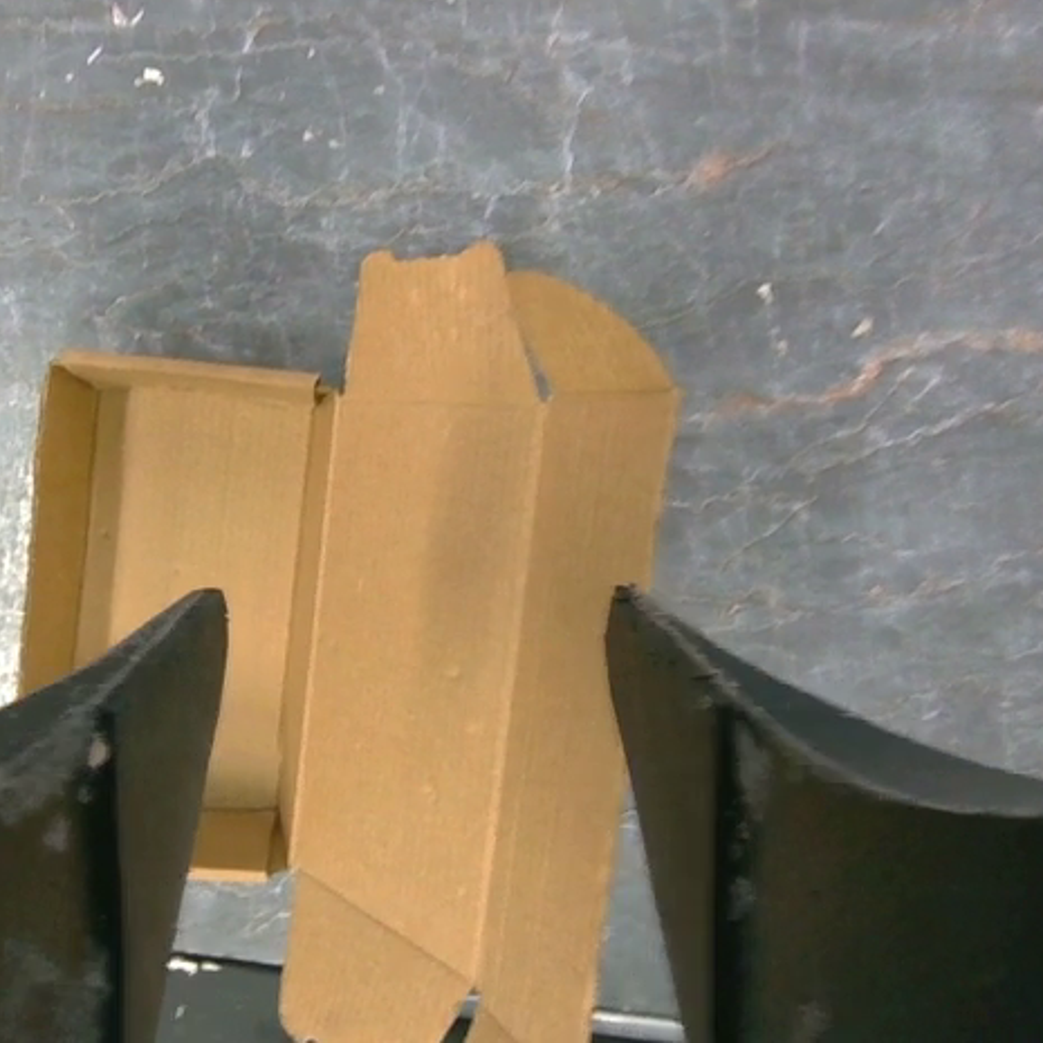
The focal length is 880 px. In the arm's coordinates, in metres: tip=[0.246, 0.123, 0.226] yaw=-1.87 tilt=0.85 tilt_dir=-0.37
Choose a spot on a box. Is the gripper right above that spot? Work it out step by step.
Box: pixel (178, 469)
Going straight down, the gripper lands at: (380, 545)
Gap right in the image ≈ -0.078 m
Gap up in the image ≈ 0.026 m
Image right, in the arm's axes = (cos(yaw), sin(yaw)) = (cos(-1.87), sin(-1.87)) = (-0.295, -0.956)
Image up, in the arm's axes = (-sin(yaw), cos(yaw)) = (0.956, -0.295)
Move = gap right × image right + gap up × image up = -0.078 × (-0.295, -0.956) + 0.026 × (0.956, -0.295) = (0.048, 0.067) m
New position = tip + move = (0.246, 0.123) + (0.048, 0.067) = (0.294, 0.190) m
Distance to move = √(0.048² + 0.067²) = 0.082 m
Lined up (within 0.02 m)? 0.082 ≥ 0.02, so no
